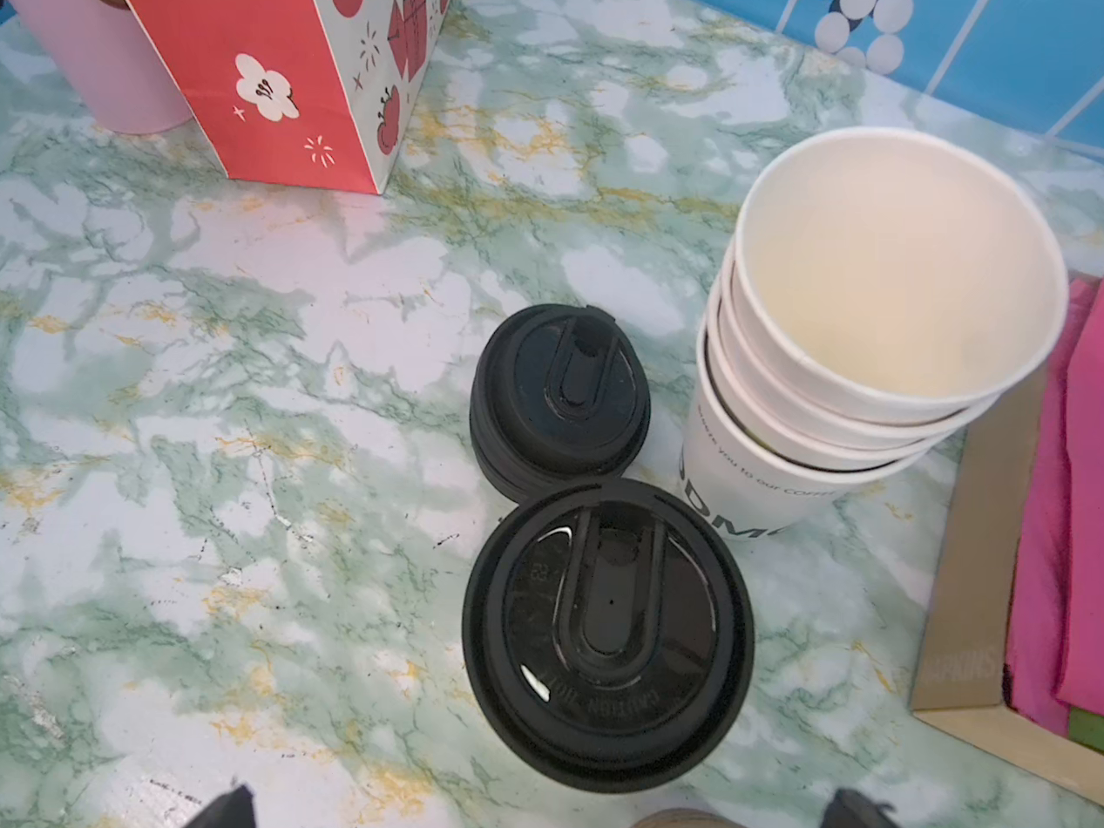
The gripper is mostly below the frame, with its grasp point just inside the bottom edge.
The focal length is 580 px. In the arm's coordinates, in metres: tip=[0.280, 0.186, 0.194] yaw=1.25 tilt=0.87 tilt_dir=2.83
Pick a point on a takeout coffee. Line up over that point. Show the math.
Takeout coffee: at (608, 634)
Going straight down, the gripper lands at: (533, 777)
Offset right in the image ≈ 0.023 m
Offset up in the image ≈ 0.038 m
Image right, in the arm's axes = (cos(yaw), sin(yaw)) = (cos(1.25), sin(1.25)) = (0.315, 0.949)
Image up, in the arm's axes = (-sin(yaw), cos(yaw)) = (-0.949, 0.315)
Move = offset right × image right + offset up × image up = 0.023 × (0.315, 0.949) + 0.038 × (-0.949, 0.315) = (-0.029, 0.034) m
Target = tip + move = (0.280, 0.186) + (-0.029, 0.034) = (0.251, 0.220) m
Length of the move = √((-0.029)² + 0.034²) = 0.045 m
Already lined up (within 0.02 m)? 0.045 ≥ 0.02, so no
